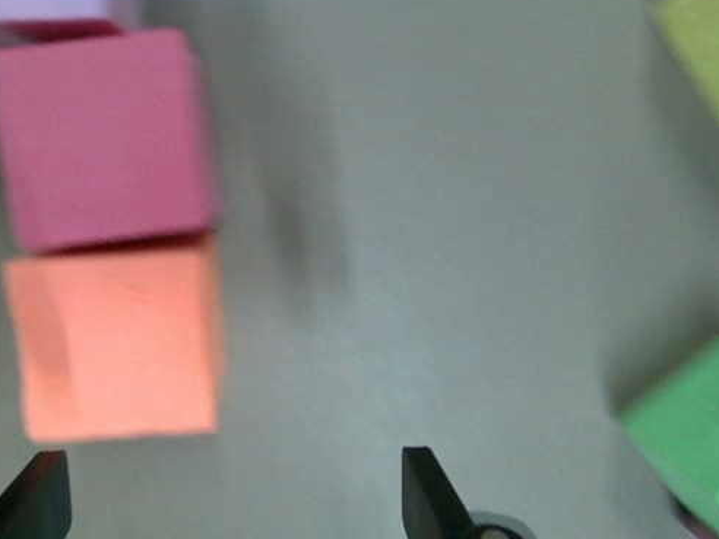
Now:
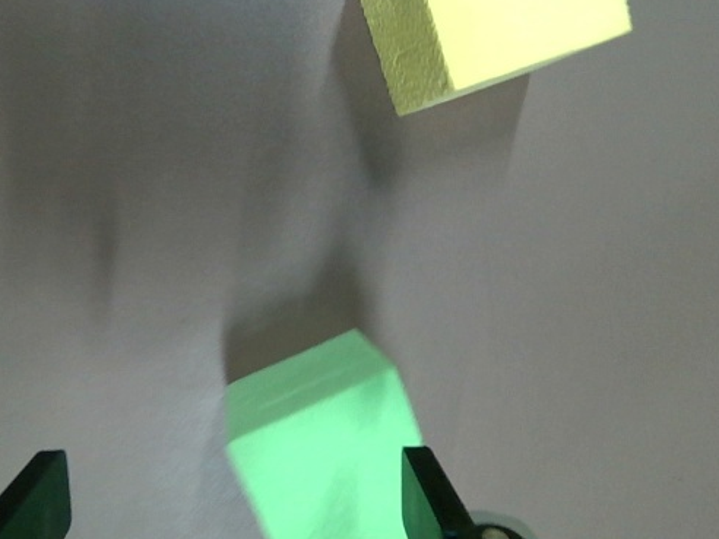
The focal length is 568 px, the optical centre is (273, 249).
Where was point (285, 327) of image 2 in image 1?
[657, 353]
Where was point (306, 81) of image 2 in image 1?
[627, 123]
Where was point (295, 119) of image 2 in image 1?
[625, 162]
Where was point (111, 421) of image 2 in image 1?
[519, 479]
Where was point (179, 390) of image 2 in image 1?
[572, 436]
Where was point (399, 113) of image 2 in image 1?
out of view
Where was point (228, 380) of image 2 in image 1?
[614, 414]
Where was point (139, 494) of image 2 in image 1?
[557, 532]
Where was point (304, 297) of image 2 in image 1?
[669, 321]
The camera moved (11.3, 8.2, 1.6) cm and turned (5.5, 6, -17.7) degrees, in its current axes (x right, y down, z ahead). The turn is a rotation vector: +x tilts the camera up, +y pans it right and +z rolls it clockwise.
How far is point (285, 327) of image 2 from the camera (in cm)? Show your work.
Same point in image 1: (657, 353)
Lens distortion: small
Corrected for the turn = (657, 353) rotated by (-5.5, -6, 17.7) degrees = (532, 503)
Shift in x = 532 - 285 = 247 px
Pixels from centre = 532 - 273 = 259 px
Depth = (focal length * move right - pixels from centre * move ahead) / shift = (568 * 11.3 - 259 * 1.6) / 247 = (6418.4 - 414.4) / 247 = 6004 / 247 = 24.3 cm
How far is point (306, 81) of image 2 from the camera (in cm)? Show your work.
Same point in image 1: (627, 123)
Lens distortion: small
Corrected for the turn = (627, 123) rotated by (-5.5, -6, 17.7) degrees = (559, 281)
Shift in x = 559 - 306 = 253 px
Pixels from centre = 559 - 273 = 286 px
Depth = (focal length * move right - pixels from centre * move ahead) / shift = (568 * 11.3 - 286 * 1.6) / 253 = (6418.4 - 457.6) / 253 = 5960.8 / 253 = 23.6 cm
